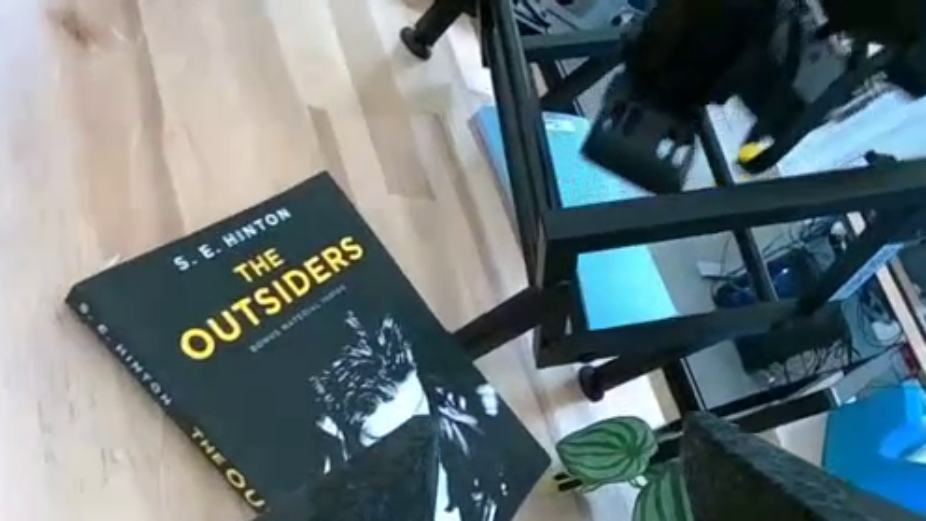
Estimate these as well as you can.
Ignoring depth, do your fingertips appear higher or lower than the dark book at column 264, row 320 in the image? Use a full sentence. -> The fingertips are lower in the image.
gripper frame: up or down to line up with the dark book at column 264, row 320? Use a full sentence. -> To aim directly at the dark book at column 264, row 320, the end effector must shift, in its own frame, down.
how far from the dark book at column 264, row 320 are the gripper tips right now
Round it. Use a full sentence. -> The Euclidean distance from the gripper fingertips to the dark book at column 264, row 320 is 21 cm.
